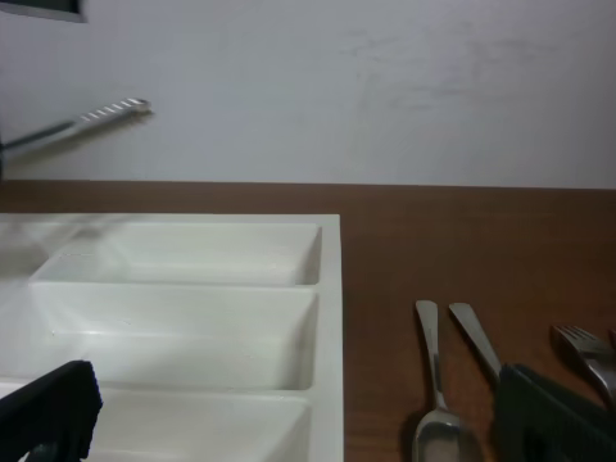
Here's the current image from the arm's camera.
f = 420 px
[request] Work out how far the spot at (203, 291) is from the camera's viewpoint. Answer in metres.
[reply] Close to 0.326 m.
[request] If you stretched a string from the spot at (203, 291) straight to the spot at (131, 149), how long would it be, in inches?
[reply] About 15.6 in apart.
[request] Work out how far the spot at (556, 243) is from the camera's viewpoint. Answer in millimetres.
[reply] 471 mm from the camera.
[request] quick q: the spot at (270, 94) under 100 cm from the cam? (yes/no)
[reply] Yes
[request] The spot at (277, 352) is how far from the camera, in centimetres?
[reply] Estimated at 33.1 cm.
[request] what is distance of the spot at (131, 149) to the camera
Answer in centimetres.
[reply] Maybe 62.8 cm.
